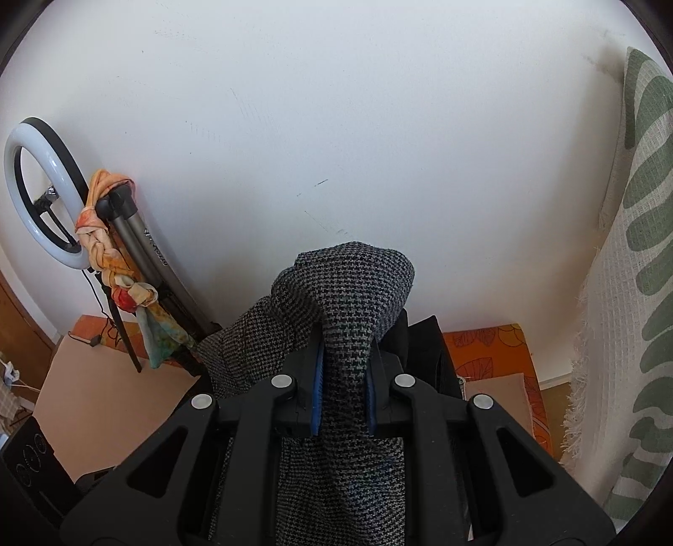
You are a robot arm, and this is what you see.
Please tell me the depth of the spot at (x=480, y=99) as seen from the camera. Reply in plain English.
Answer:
I'd say 14.9 cm.
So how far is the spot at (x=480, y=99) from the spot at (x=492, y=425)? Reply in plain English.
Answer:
Approximately 21.0 cm.
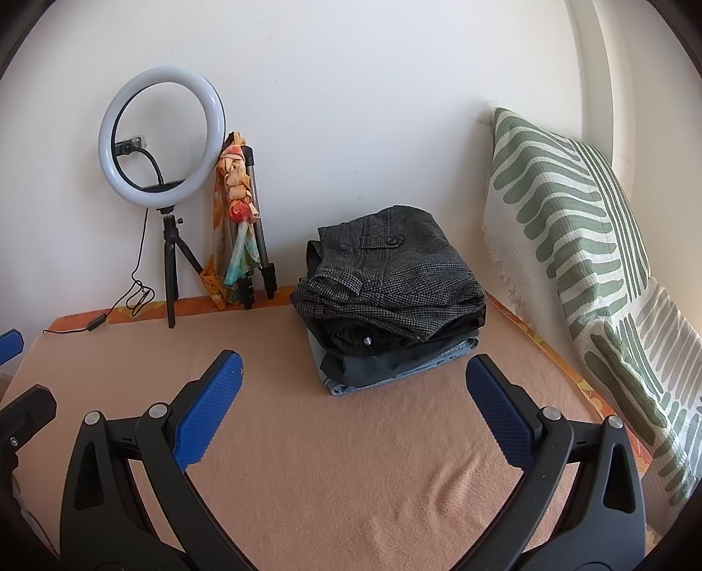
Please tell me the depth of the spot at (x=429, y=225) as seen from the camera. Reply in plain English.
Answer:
I'd say 39.4 cm.
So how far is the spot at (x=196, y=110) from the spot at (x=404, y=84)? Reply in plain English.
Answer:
Approximately 40.2 cm.
